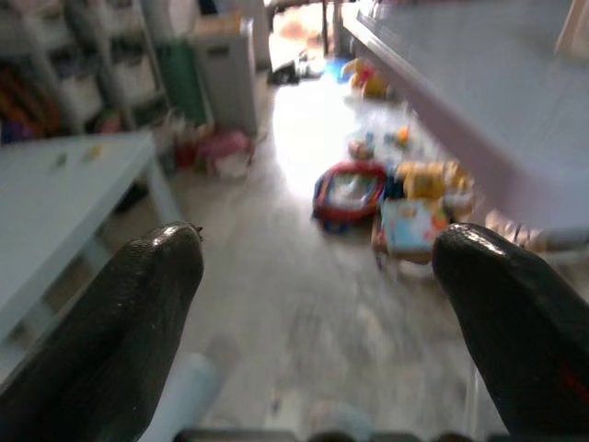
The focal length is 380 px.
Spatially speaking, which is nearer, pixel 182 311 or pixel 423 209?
pixel 182 311

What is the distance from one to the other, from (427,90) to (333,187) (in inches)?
40.19

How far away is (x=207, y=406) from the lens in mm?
858

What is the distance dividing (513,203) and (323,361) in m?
0.750

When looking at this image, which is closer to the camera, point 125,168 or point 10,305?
point 10,305

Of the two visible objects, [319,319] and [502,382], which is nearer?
[502,382]

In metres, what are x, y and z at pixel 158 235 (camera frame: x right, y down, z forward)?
(-0.030, 0.003, 0.082)

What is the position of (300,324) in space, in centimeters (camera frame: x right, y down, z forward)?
(0.9, 27.2, 98.5)

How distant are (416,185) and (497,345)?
129.8cm

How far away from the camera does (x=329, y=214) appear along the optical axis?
129.8 cm

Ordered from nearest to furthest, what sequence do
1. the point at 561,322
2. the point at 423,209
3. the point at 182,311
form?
the point at 561,322, the point at 182,311, the point at 423,209

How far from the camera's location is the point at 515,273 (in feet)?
0.238

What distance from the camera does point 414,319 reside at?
96.0 centimetres

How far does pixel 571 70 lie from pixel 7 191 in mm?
1075

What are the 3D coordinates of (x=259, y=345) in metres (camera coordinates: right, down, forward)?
(-0.094, 0.317, 0.951)

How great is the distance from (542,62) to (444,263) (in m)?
0.442

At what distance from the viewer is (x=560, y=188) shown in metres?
0.223

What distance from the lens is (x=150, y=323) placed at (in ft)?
0.225

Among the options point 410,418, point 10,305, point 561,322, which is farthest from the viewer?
point 410,418

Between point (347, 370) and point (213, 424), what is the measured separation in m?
0.322

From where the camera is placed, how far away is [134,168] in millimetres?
945

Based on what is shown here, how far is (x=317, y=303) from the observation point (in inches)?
40.61

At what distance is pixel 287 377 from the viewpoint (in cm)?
88.5
